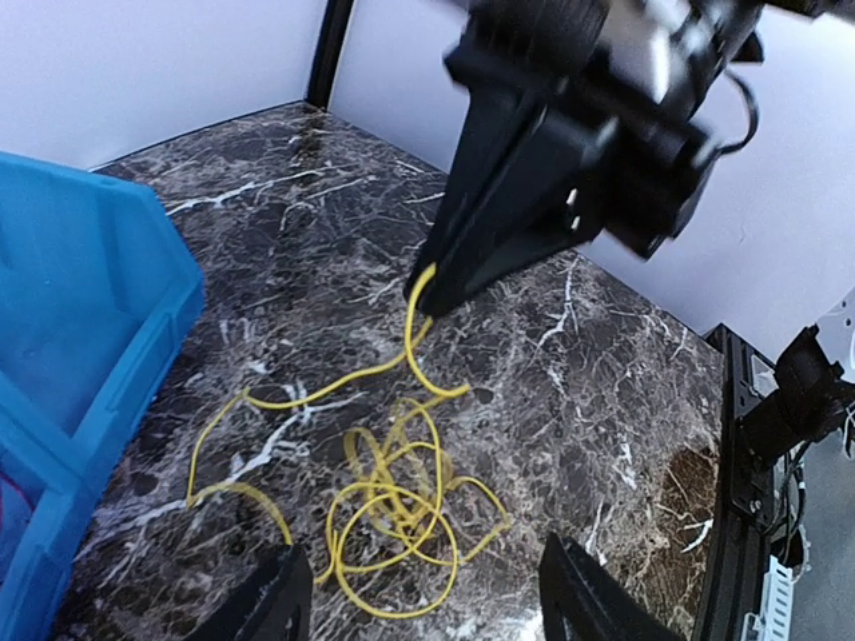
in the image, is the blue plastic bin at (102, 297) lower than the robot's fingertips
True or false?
False

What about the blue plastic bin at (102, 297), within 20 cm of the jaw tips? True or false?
False

